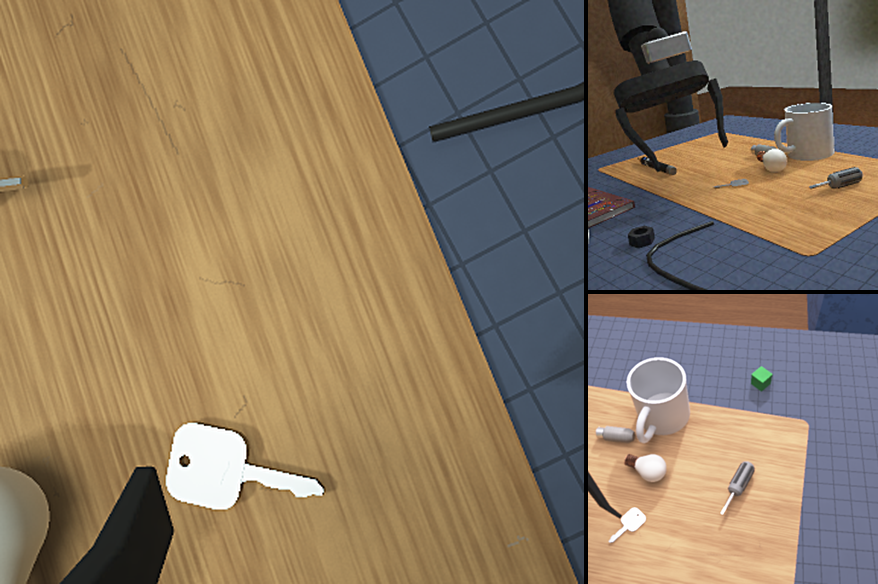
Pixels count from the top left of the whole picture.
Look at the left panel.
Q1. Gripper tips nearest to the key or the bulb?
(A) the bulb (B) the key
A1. (B)

